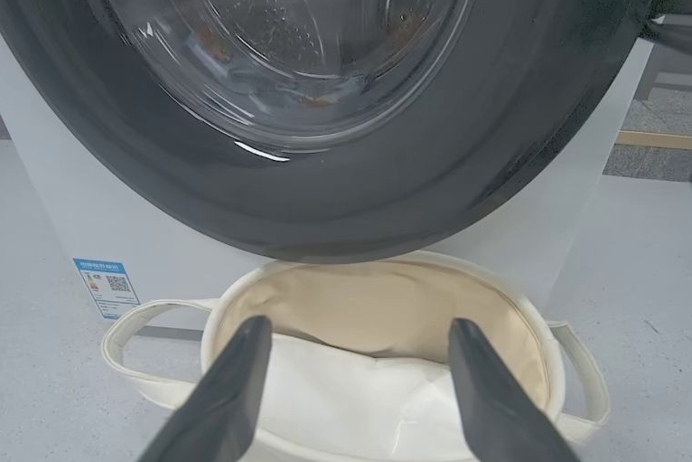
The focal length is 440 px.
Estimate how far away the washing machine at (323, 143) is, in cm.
43.7
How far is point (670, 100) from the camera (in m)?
1.168
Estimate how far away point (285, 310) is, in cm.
47.6
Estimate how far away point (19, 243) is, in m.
0.801
